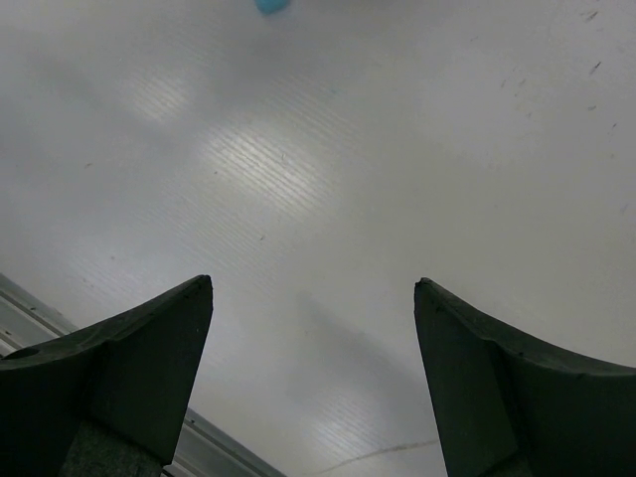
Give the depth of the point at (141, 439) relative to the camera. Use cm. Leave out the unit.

9.5

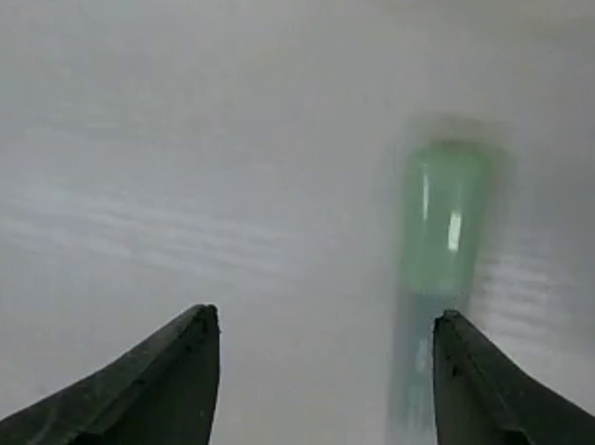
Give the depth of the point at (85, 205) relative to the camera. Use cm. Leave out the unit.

27.0

